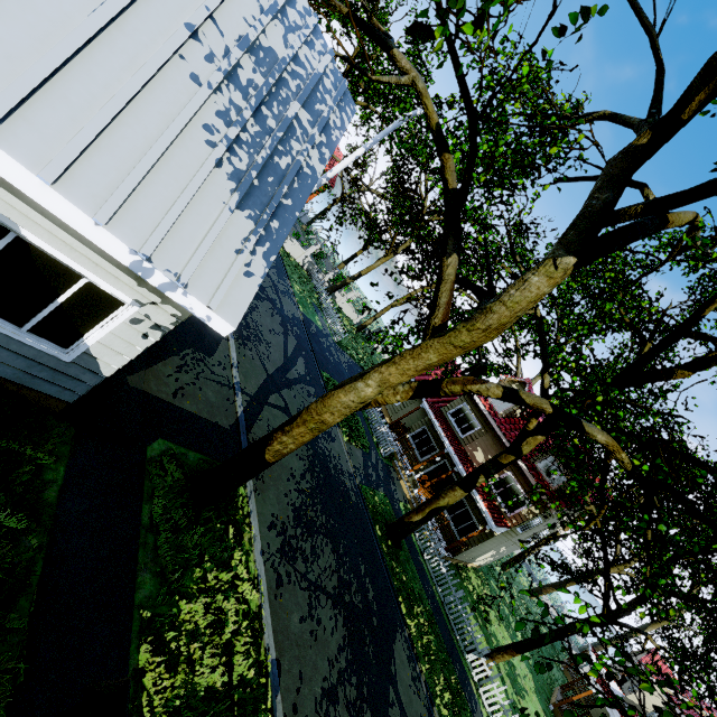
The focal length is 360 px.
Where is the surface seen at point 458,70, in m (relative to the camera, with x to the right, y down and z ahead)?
(1.26, -3.63, 4.52)

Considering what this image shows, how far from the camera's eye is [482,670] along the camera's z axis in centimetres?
1499

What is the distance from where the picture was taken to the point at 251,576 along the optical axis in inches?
289

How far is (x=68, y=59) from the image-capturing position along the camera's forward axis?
10.5 ft

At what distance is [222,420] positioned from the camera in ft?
30.7

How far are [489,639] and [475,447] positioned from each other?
9.58 metres

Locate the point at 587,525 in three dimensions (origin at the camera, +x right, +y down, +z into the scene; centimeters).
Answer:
(480, 351, 751)

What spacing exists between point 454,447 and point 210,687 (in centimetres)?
1702

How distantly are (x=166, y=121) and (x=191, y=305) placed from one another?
200 centimetres

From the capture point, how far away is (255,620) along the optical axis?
6.80 meters

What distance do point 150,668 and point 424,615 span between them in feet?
37.7

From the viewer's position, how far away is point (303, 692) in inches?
269

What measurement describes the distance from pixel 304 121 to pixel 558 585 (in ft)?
160

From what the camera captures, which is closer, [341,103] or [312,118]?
[312,118]

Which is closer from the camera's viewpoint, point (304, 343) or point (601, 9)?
point (601, 9)

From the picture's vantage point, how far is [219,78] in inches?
170

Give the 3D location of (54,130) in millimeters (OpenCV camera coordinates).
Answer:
(-2685, -2012, 3164)

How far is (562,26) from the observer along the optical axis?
3998 millimetres

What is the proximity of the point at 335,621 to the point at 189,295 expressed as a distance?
8658 millimetres

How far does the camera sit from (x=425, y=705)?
10.2 metres

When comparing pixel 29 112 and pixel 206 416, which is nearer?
pixel 29 112

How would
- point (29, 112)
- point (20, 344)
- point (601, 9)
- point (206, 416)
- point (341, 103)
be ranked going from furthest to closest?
1. point (206, 416)
2. point (341, 103)
3. point (20, 344)
4. point (601, 9)
5. point (29, 112)

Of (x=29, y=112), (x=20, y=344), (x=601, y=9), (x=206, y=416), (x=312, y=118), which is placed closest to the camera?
(x=29, y=112)
